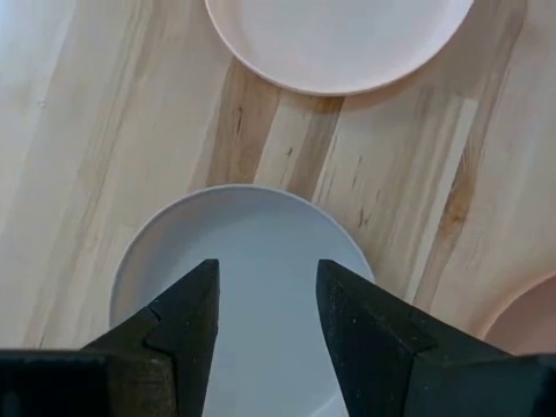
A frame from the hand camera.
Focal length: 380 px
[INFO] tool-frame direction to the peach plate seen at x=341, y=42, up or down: up
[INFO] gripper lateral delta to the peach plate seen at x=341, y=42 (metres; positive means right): 0.06
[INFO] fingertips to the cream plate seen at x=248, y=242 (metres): 0.16
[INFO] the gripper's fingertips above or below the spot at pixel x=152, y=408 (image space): above
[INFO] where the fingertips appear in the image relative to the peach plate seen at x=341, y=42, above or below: below
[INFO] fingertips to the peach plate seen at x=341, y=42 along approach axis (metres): 0.20
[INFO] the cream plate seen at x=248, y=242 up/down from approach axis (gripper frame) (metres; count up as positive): -0.06
